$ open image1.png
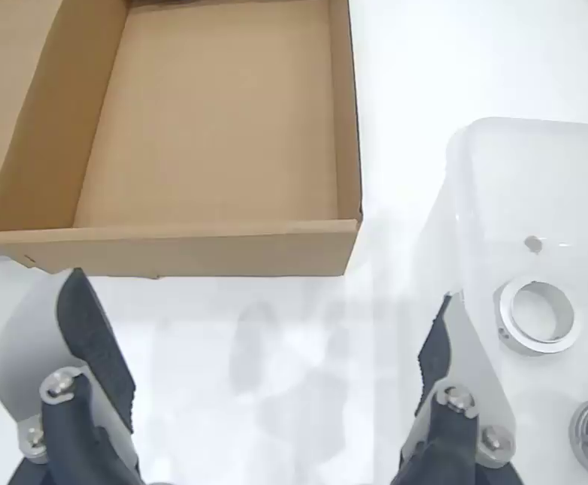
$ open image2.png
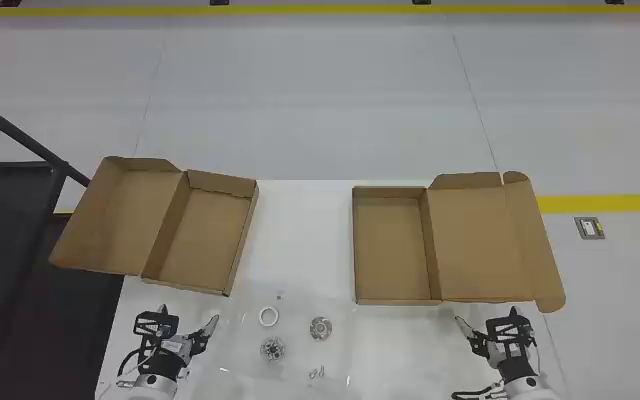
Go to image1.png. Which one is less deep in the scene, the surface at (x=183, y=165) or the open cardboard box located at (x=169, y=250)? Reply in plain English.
Should be the open cardboard box located at (x=169, y=250).
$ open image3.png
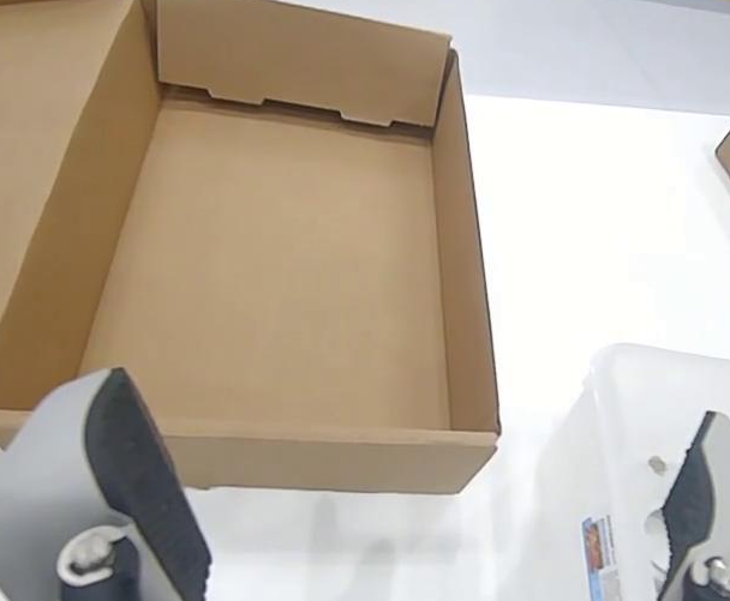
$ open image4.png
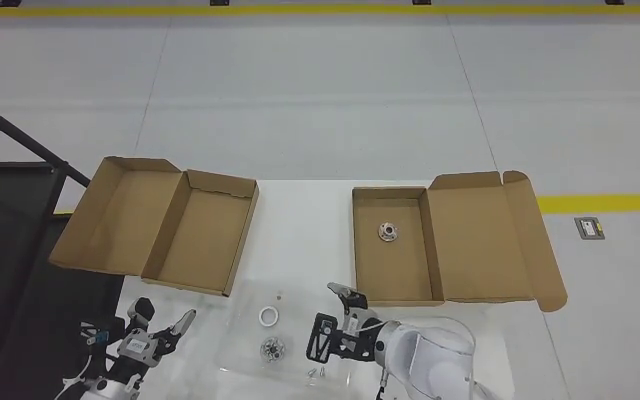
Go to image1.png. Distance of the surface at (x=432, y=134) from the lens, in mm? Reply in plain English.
I'd estimate 299 mm.
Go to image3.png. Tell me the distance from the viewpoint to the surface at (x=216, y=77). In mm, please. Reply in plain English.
443 mm from the camera.
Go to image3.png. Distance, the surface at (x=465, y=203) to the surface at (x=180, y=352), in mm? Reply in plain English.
Just about 189 mm.
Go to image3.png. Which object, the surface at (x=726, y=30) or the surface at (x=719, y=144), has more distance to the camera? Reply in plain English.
The surface at (x=726, y=30).
